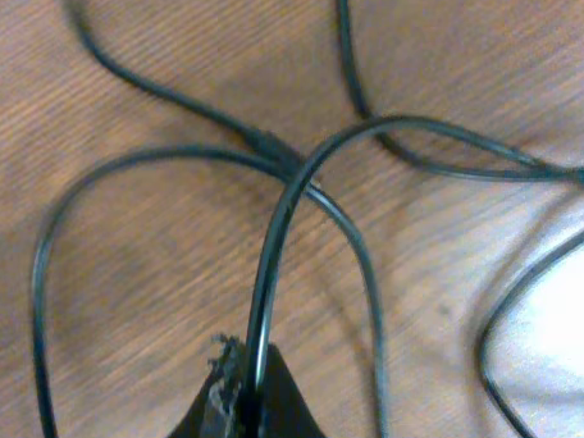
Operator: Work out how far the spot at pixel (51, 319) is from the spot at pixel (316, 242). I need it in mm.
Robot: 85 millimeters
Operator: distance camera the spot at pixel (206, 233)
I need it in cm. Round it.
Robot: 13 centimeters
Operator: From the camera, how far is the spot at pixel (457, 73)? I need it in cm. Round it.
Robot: 14 centimeters
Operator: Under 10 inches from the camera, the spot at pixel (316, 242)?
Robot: Yes
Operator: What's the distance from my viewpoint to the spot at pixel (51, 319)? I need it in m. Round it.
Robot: 0.12 meters
